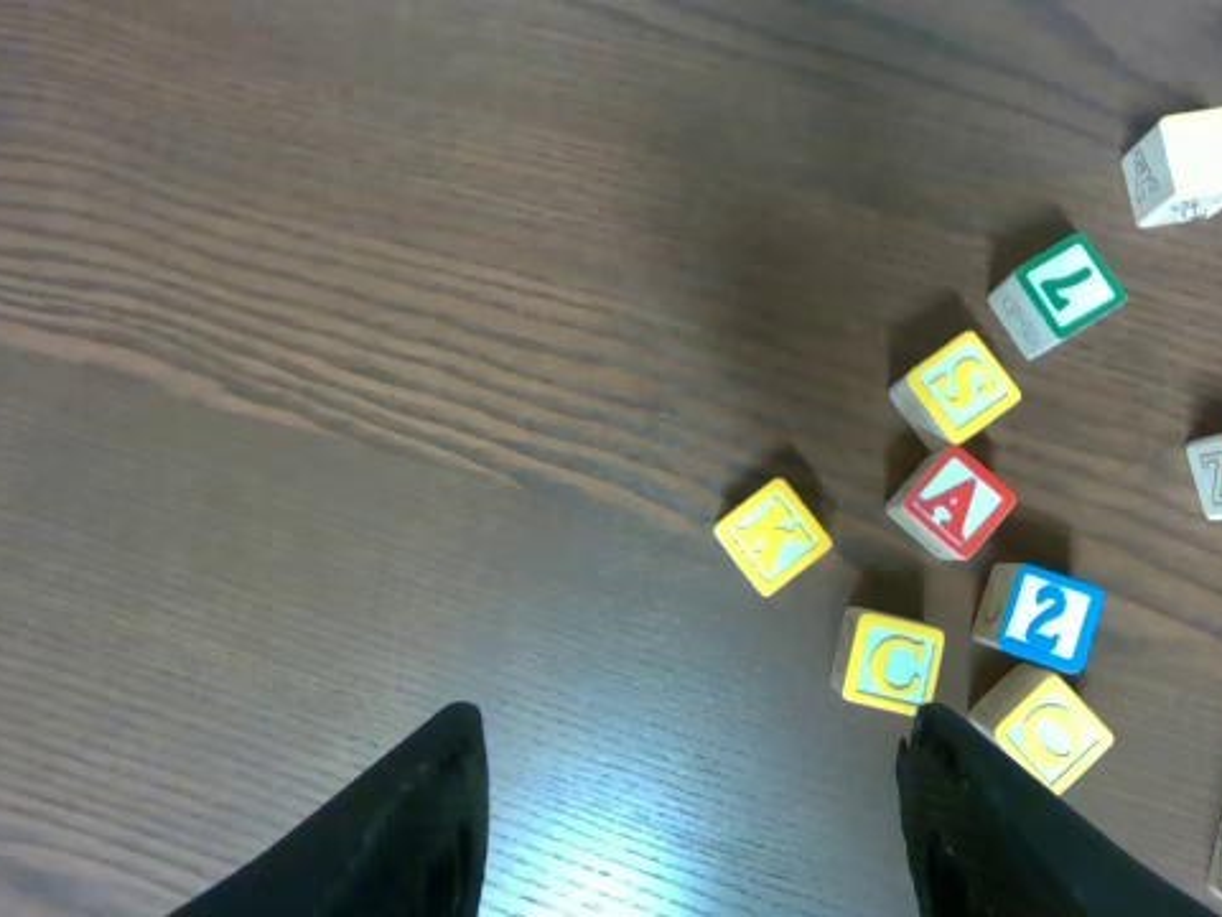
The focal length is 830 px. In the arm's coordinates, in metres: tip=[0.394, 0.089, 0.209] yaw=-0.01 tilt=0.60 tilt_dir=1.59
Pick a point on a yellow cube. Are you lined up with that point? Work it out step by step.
Yellow cube: pixel (772, 536)
Where the gripper would land if it went straight down: (691, 632)
Gap right in the picture ≈ 0.027 m
Gap up in the picture ≈ 0.034 m
Picture right, in the arm's axes = (cos(yaw), sin(yaw)) = (cos(-0.01), sin(-0.01)) = (1.000, -0.010)
Picture up, in the arm's axes = (-sin(yaw), cos(yaw)) = (0.010, 1.000)
Move = gap right * picture right + gap up * picture up = 0.027 * (1.000, -0.010) + 0.034 * (0.010, 1.000) = (0.027, 0.034) m
Target = tip + move = (0.394, 0.089) + (0.027, 0.034) = (0.421, 0.123) m
Distance to move = sqrt(0.027^2 + 0.034^2) = 0.043 m
Lined up (within 0.02 m)? 0.043 >= 0.02, so no
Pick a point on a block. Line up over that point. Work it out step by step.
Block: pixel (1192, 161)
Where the gripper would land if it went straight down: (691, 632)
Gap right in the picture ≈ 0.176 m
Gap up in the picture ≈ 0.168 m
Picture right, in the arm's axes = (cos(yaw), sin(yaw)) = (cos(-0.01), sin(-0.01)) = (1.000, -0.010)
Picture up, in the arm's axes = (-sin(yaw), cos(yaw)) = (0.010, 1.000)
Move = gap right * picture right + gap up * picture up = 0.176 * (1.000, -0.010) + 0.168 * (0.010, 1.000) = (0.178, 0.166) m
Target = tip + move = (0.394, 0.089) + (0.178, 0.166) = (0.572, 0.255) m
Distance to move = sqrt(0.178^2 + 0.166^2) = 0.243 m
Already lined up (within 0.02 m)? 0.243 >= 0.02, so no
